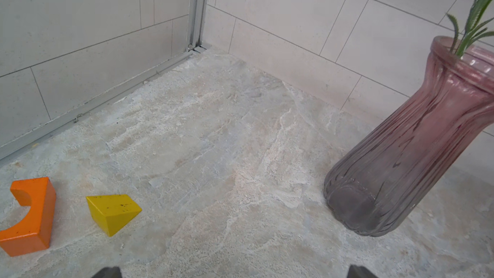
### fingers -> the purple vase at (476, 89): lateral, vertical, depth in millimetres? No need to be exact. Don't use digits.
one hundred ninety millimetres to the right, thirty-two millimetres up and one hundred twenty-three millimetres forward

